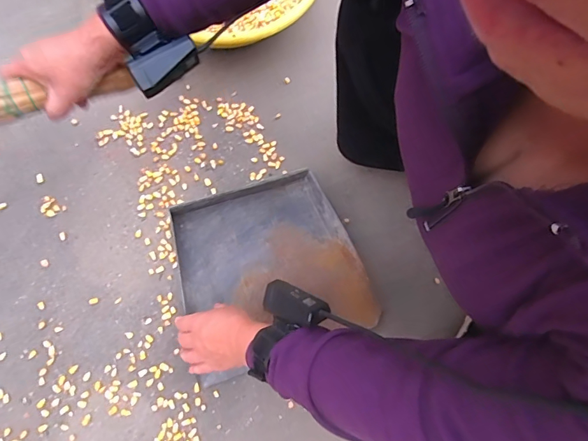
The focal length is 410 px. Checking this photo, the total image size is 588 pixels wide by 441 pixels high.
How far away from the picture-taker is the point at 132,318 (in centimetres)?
59.6

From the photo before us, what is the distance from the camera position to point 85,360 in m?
0.573

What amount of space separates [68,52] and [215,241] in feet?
1.088

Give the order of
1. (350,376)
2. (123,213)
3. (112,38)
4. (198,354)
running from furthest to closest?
(123,213) → (198,354) → (112,38) → (350,376)

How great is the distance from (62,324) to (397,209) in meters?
0.564

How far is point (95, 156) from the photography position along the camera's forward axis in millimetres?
645

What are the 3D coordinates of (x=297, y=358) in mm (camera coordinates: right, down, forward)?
(3, 122, 359)

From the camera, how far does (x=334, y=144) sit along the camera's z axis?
2.329ft

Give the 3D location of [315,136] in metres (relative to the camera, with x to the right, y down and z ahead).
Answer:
(0.038, -0.147, 0.713)

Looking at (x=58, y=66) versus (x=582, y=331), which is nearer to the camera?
(x=582, y=331)

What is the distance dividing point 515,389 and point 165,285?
0.515 meters

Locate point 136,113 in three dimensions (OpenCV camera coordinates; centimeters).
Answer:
(-26.2, -17.7, 67.1)

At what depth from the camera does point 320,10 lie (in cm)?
73.5

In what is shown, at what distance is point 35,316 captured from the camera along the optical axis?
0.572m

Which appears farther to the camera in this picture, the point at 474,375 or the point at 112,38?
the point at 112,38

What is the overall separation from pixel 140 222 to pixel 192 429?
0.314m

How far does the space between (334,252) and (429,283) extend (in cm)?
17.0

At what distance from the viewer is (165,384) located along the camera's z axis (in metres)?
0.583

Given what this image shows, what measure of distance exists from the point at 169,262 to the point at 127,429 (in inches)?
9.42

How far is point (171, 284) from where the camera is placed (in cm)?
61.7

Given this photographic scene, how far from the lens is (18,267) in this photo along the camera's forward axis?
0.587m

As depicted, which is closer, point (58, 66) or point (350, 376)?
point (350, 376)

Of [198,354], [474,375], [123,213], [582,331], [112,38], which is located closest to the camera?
[582,331]
